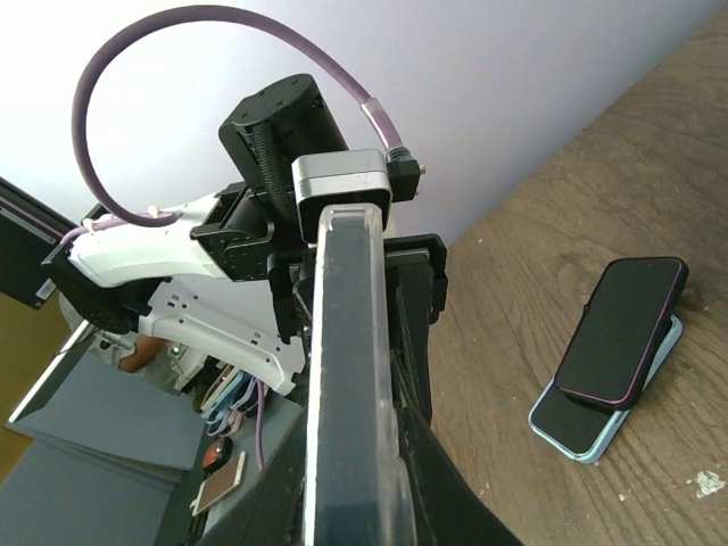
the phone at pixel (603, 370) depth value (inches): 15
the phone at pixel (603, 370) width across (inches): 3
